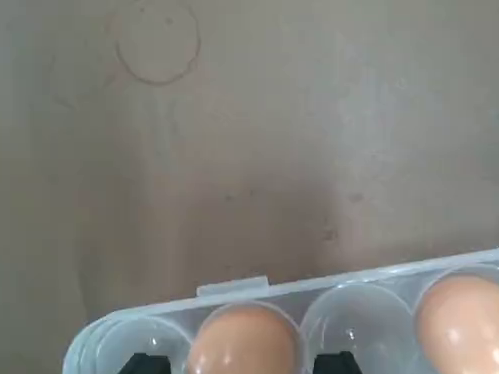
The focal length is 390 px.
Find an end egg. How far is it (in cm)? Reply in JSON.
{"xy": [241, 359], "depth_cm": 14.4}
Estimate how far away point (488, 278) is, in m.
0.156
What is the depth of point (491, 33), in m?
0.172
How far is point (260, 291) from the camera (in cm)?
16.0
